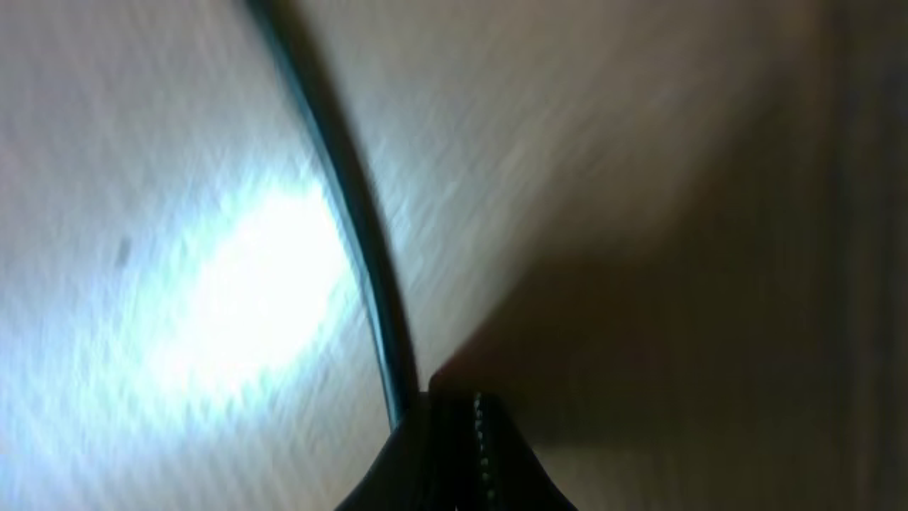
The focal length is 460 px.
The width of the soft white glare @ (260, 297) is 3 cm.
